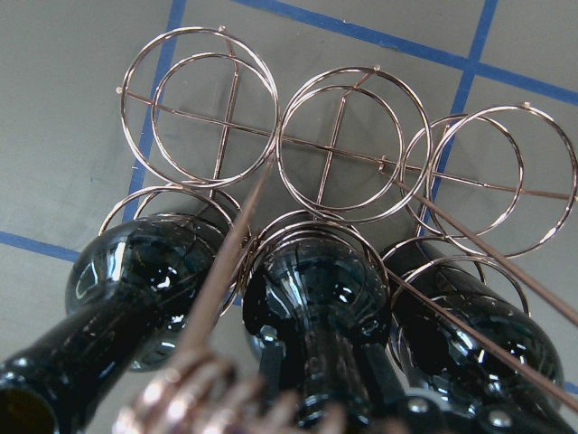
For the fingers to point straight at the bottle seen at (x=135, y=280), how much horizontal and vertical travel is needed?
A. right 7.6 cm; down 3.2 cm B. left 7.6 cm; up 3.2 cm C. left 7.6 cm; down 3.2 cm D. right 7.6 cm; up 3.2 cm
B

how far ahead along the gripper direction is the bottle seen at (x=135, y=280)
1.4 cm

